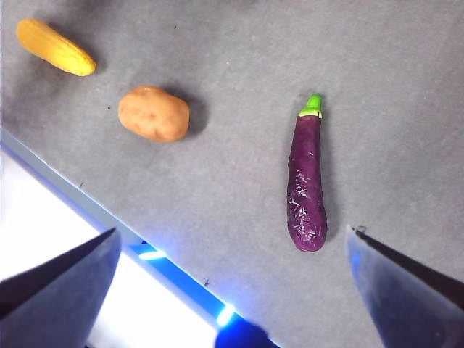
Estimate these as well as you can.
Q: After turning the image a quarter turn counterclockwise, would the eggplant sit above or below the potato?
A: above
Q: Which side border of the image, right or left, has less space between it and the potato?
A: left
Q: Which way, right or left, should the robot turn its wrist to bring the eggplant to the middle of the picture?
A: right
